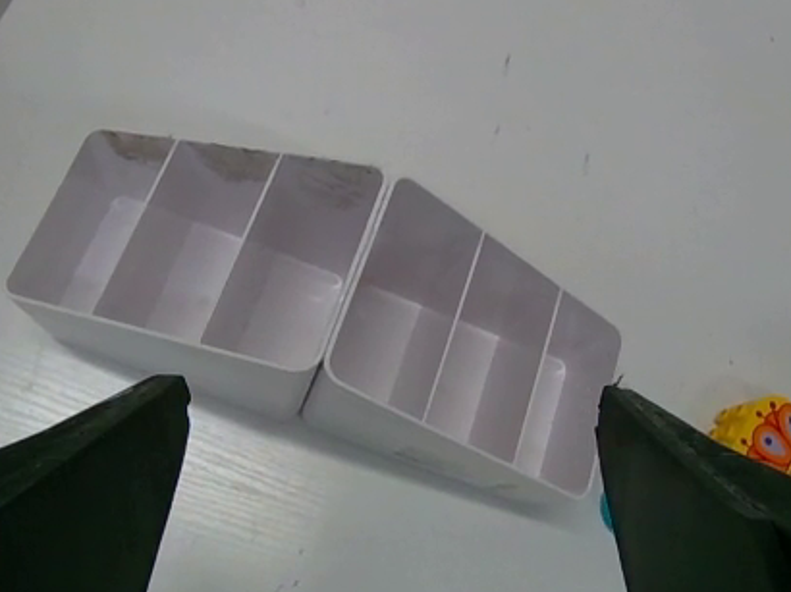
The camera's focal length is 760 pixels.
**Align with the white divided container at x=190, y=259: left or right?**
left

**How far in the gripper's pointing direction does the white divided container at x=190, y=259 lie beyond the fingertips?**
~207 millimeters

